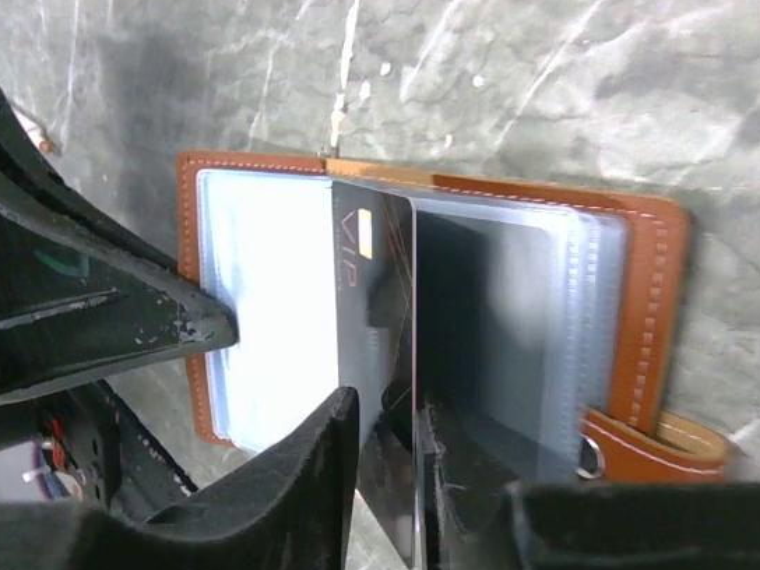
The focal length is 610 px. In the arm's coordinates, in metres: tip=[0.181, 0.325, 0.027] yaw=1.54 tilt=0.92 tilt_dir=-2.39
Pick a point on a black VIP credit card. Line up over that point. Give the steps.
Black VIP credit card: pixel (377, 296)
Spot straight below the gripper: (387, 404)
Error right in the image ~ 0.000 m
Error up in the image ~ 0.027 m
Image right, in the arm's axes = (cos(yaw), sin(yaw)) = (cos(1.54), sin(1.54)) = (0.031, 1.000)
Image up, in the arm's axes = (-sin(yaw), cos(yaw)) = (-1.000, 0.031)
Move = error right * image right + error up * image up = 0.000 * (0.031, 1.000) + 0.027 * (-1.000, 0.031) = (-0.027, 0.001) m
New position = tip + move = (0.181, 0.325) + (-0.027, 0.001) = (0.154, 0.326) m
Distance to move = sqrt((-0.027)**2 + 0.001**2) = 0.027 m
Lined up before moving (within 0.02 m)? 0.027 >= 0.02, so no
